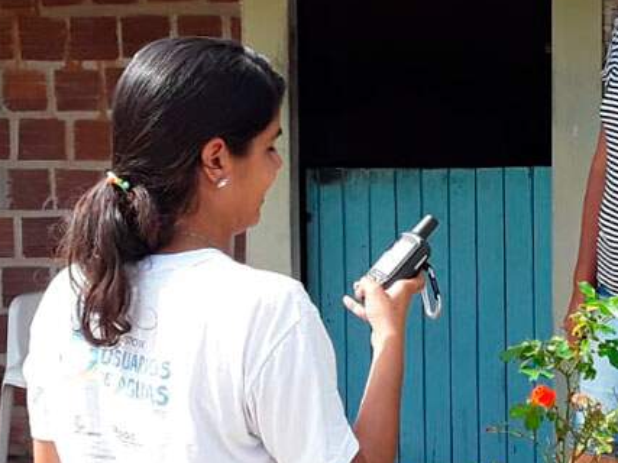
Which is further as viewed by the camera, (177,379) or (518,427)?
(518,427)

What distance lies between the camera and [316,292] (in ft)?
16.0

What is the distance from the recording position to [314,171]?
4.82m

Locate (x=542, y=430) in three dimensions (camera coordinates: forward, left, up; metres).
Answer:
(4.33, -0.75, -0.64)

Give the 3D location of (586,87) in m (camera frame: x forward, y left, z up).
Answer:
(4.29, -0.88, 0.46)

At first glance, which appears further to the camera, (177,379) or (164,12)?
(164,12)

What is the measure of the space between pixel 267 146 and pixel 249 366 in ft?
0.93

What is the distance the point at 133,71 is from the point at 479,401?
326 centimetres

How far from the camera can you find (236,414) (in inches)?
59.0

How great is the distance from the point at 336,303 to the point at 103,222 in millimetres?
3313

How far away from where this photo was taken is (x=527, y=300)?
4539 mm

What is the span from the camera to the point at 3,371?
17.2 ft

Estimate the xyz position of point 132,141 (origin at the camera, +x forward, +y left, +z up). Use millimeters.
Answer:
(1582, 199, 103)

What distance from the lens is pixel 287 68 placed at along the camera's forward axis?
4716mm

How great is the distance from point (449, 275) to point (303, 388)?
3222 millimetres

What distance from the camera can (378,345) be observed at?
5.38 ft

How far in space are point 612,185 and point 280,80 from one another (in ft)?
4.00

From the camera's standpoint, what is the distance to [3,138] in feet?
16.9

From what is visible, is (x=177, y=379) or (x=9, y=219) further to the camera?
(x=9, y=219)

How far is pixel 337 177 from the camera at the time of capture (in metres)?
4.79

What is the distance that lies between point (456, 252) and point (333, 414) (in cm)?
318
